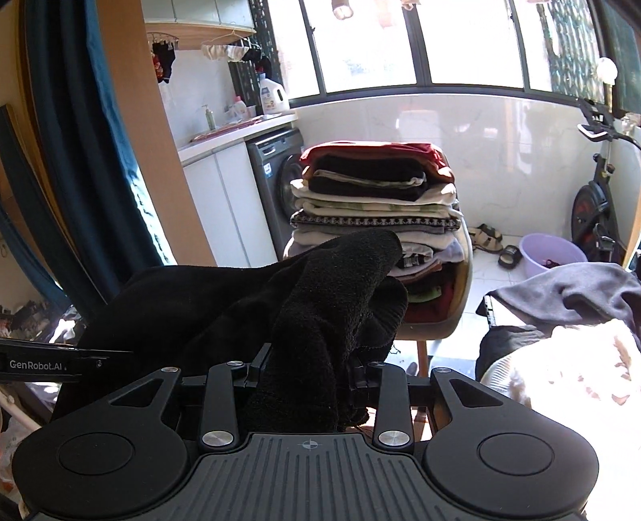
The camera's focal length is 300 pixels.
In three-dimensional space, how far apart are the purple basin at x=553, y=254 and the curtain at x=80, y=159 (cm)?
About 231 centimetres
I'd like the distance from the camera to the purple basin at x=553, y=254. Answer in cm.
About 145 centimetres
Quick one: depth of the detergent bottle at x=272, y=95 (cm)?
About 192 centimetres
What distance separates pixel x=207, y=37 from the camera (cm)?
About 140 centimetres
